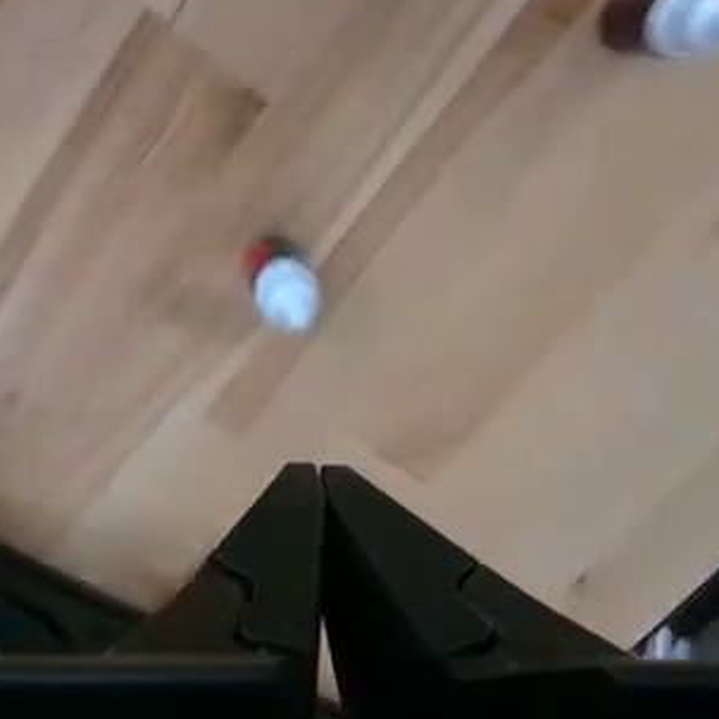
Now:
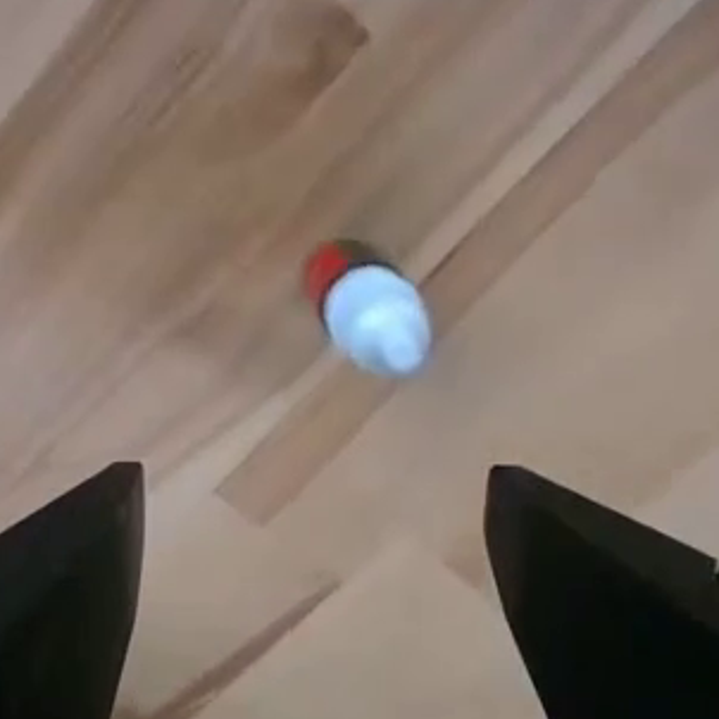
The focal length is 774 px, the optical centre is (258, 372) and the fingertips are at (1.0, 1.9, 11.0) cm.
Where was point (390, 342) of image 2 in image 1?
[293, 312]
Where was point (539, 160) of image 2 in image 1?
[391, 173]
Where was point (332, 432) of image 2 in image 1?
[278, 367]
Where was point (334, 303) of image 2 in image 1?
[259, 286]
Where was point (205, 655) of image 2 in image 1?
[212, 531]
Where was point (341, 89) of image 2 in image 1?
[252, 140]
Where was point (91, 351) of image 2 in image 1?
[107, 330]
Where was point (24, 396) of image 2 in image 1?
[65, 367]
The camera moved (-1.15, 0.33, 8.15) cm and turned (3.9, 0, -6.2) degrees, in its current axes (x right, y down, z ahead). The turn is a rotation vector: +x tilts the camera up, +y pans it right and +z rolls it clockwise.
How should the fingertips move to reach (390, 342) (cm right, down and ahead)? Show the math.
Same point in image 1: (293, 312)
Lens distortion: small
With the camera's turn undone = (293, 312) rotated by (-3.9, 0, 6.2) degrees = (296, 369)
Shift in x = 296 - 390 = -94 px
Pixels from centre = 296 - 258 = 38 px
Depth = (focal length * move right - pixels from centre * move ahead) / shift = (774 * (-1.15) - 38 * 8.15) / (-94) = (-890.1 - 309.7) / (-94) = -1199.8 / (-94) = 12.8 cm
Right of the camera = (x - centre x) * depth / focal length = (390 - 258) * 12.8 / 774 = 2.2 cm
Down from the camera = (y - centre y) * depth / focal length = (342 - 372) * 12.8 / 774 = -0.5 cm
Offset = (right, down, depth) - fingertips = (2.2, -0.5, 12.8) - (1.0, 1.9, 11.0) = (1.2, -2.4, 1.8) cm
Between the fingers? no
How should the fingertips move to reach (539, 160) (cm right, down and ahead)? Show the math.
Same point in image 1: (391, 173)
Lens distortion: small
With the camera's turn undone = (391, 173) rotated by (-3.9, 0, 6.2) degrees = (407, 243)
Shift in x = 407 - 539 = -132 px
Pixels from centre = 407 - 258 = 149 px
Depth = (focal length * move right - pixels from centre * move ahead) / shift = (774 * (-1.15) - 149 * 8.15) / (-132) = (-890.1 - 1214.35) / (-132) = -2104.45 / (-132) = 15.9 cm
Right of the camera = (x - centre x) * depth / focal length = (539 - 258) * 15.9 / 774 = 5.8 cm
Down from the camera = (y - centre y) * depth / focal length = (160 - 372) * 15.9 / 774 = -4.4 cm
Offset = (right, down, depth) - fingertips = (5.8, -4.4, 15.9) - (1.0, 1.9, 11.0) = (4.8, -6.3, 4.9) cm
Between the fingers? no
